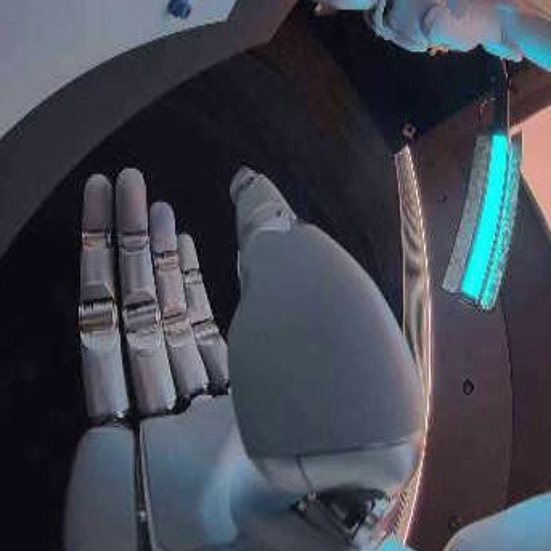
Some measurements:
- How far from the camera would you say the spot at (113, 60) is? Answer in cm.
- 13.5 centimetres from the camera.
- The spot at (108, 161) is how far from the camera? Answer in cm.
- The depth is 22.5 centimetres.
- What is the depth value of the spot at (81, 172)? Answer in cm.
- 19.5 centimetres from the camera.
- Distance of the spot at (92, 111) from the lens? Answer in cm.
- About 15.8 centimetres from the camera.
- Checking: how far is the spot at (124, 81) from my camera right now? Answer in cm.
- Approximately 17.6 centimetres.
